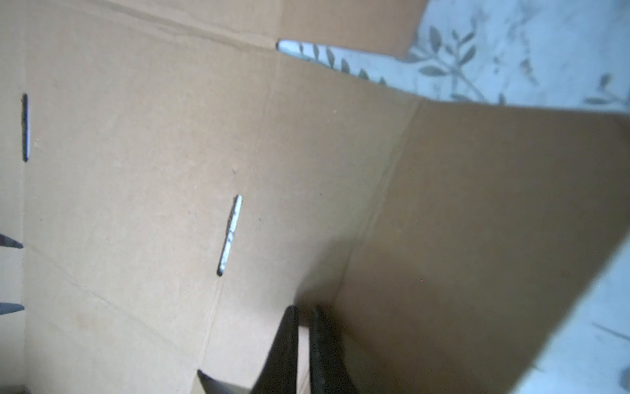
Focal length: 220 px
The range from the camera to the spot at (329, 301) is 0.093 meters.
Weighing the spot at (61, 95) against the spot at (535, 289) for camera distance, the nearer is the spot at (535, 289).
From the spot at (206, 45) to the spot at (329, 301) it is 0.111 meters.
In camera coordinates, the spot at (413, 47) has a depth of 0.072 meters.
